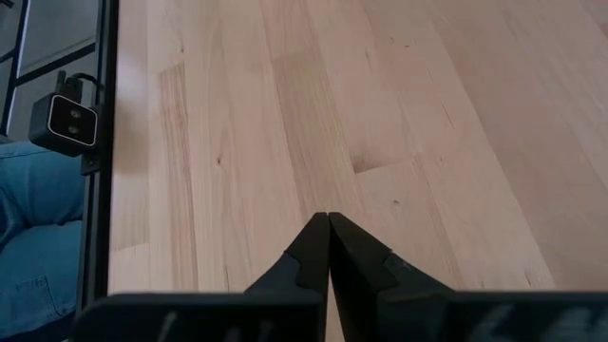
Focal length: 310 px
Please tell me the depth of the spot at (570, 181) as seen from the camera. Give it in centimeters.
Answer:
18.8 cm.
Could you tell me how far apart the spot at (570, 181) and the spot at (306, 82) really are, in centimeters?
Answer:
20.1 cm.
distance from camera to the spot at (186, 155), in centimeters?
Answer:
28.6 cm.
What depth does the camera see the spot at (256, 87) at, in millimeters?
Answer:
284 mm.
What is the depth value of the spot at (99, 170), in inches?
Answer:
12.2 in.
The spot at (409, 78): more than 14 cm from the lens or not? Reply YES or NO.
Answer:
YES.
